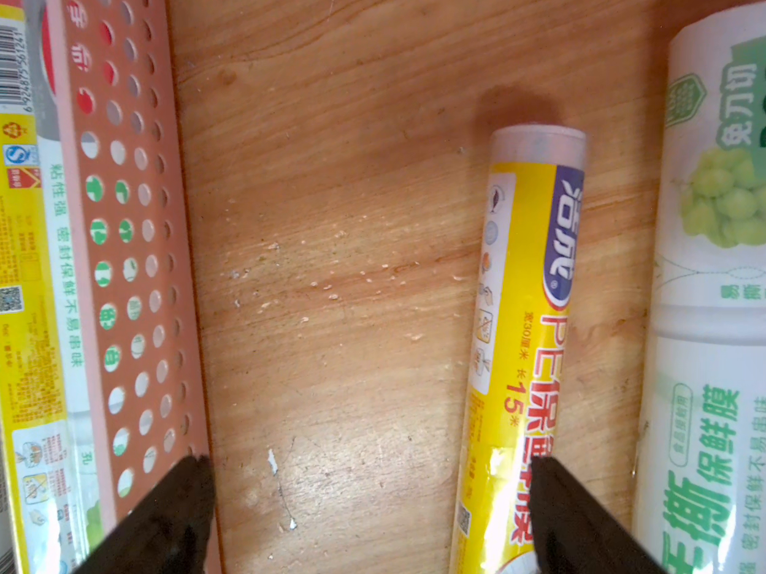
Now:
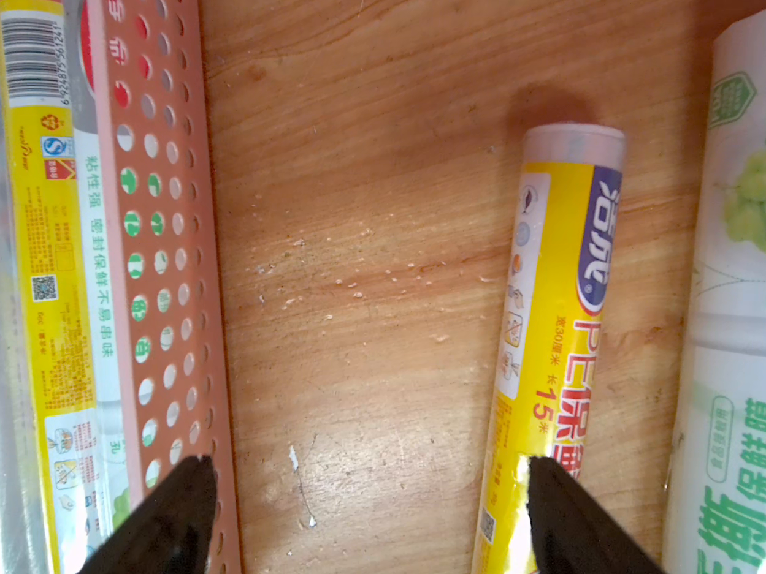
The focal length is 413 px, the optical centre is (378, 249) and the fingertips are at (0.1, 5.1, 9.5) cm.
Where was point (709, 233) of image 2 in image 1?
[668, 228]
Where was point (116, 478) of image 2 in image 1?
[88, 490]
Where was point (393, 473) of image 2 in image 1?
[371, 472]
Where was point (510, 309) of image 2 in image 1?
[481, 306]
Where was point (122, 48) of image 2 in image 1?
[86, 54]
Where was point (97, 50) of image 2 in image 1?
[58, 57]
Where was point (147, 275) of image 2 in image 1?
[116, 283]
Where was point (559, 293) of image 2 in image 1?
[526, 289]
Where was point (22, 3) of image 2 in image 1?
out of view
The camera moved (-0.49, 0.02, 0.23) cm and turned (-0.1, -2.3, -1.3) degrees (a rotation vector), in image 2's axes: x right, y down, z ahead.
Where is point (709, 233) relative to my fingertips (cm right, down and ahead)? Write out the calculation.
Same point in image 1: (668, 228)
Lens distortion: small, but non-square pixels can throw off triangulation
Estimated depth ≈ 16.8 cm
Right of the camera = (x - centre x) · depth / focal length = (709 - 378) · 16.8 / 413 = 13.5 cm
Down from the camera = (y - centre y) · depth / focal length = (233 - 249) · 16.8 / 413 = -0.7 cm
Offset = (right, down, depth) - fingertips = (13.5, -0.7, 16.8) - (0.1, 5.1, 9.5) = (13.4, -5.8, 7.3) cm
Would closing now pinch that exact spot? no
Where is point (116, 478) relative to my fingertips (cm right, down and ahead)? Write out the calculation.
Same point in image 1: (88, 490)
Lens distortion: small
With the camera's turn undone = (88, 490) rotated by (0.1, 2.3, 1.3) degrees = (107, 476)
Parallax in x = 107 - 116 = -9 px, too small to triangulate
Estimated depth ≈ 18.0 cm
Right of the camera ≈ -11.5 cm
Down from the camera ≈ 9.4 cm
Offset = (right, down, depth) - fingertips = (-11.5, 9.4, 18.0) - (0.1, 5.1, 9.5) = (-11.6, 4.3, 8.5) cm
Would closing now pinch that exact spot? no
